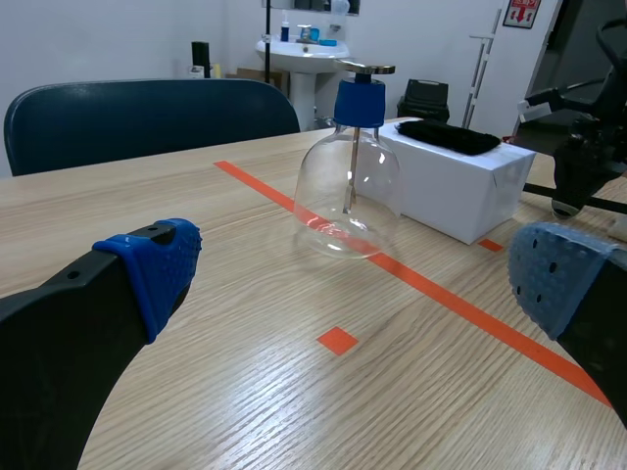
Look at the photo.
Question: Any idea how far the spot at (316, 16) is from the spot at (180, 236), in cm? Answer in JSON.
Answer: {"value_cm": 243.5}

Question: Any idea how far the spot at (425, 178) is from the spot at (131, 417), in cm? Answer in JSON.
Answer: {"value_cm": 31.8}

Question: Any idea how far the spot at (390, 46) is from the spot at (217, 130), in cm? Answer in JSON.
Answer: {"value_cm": 201.7}

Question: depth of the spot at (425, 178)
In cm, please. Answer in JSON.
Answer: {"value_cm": 38.5}

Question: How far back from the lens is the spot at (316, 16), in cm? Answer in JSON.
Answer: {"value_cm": 217.0}

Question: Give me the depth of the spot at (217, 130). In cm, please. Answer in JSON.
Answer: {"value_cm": 60.3}

